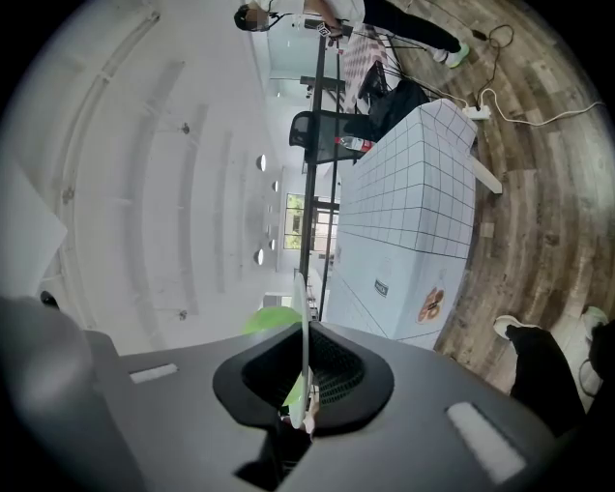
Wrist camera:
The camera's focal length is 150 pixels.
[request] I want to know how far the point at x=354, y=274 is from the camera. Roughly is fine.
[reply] Roughly 77cm.
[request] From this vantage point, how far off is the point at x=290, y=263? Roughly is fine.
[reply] Roughly 750cm.
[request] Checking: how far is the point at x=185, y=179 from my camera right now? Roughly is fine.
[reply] Roughly 253cm.
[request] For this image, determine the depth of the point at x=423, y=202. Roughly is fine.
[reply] Roughly 35cm.
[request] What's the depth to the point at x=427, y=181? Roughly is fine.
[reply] Roughly 33cm.
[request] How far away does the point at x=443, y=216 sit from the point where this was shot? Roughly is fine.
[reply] Roughly 34cm.
